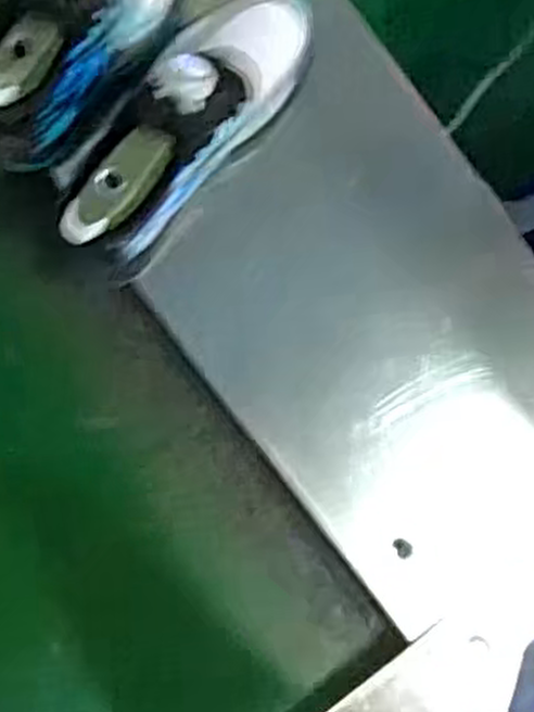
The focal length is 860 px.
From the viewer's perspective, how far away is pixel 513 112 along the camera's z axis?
1360 mm

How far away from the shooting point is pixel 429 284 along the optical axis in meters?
0.615

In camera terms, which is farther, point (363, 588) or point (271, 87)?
point (363, 588)

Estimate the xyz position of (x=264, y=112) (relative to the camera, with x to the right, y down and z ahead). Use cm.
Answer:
(-0.2, -15.7, 56.5)

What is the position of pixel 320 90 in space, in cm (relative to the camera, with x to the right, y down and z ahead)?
(3.6, -18.1, 60.0)

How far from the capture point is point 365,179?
0.602 metres

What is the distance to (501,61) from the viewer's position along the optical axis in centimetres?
132.0

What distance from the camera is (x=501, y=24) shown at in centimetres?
131.2

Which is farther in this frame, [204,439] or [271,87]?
[204,439]

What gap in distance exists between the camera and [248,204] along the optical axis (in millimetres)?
603

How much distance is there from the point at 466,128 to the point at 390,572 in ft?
3.034

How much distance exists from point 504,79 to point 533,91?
0.056m

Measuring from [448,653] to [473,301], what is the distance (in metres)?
0.252

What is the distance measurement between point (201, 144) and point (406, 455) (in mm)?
262

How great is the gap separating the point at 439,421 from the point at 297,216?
0.582 ft

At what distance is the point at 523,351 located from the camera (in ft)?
2.048

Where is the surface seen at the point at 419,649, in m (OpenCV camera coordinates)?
(0.109, 0.210, 0.616)

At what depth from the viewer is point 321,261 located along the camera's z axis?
0.612 meters

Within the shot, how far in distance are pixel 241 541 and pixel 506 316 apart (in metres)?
0.252

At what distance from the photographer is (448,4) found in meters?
1.331

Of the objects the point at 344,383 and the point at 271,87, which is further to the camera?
the point at 344,383
